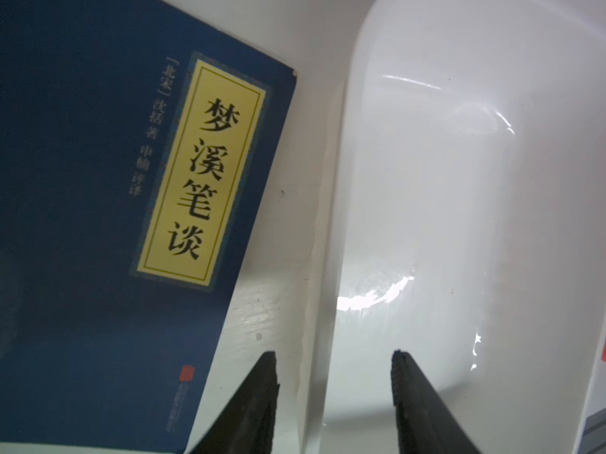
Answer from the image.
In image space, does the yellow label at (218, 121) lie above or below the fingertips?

Above.

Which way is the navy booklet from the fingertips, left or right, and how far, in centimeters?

Left by 8.8 cm.

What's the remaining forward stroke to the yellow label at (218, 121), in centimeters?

6.3 cm.

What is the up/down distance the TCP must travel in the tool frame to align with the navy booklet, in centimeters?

Up by 7.6 cm.

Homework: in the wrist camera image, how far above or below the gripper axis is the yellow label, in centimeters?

Up by 7.0 cm.

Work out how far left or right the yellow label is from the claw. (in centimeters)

Left by 5.7 cm.

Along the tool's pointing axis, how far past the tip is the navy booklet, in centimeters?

5.3 cm.

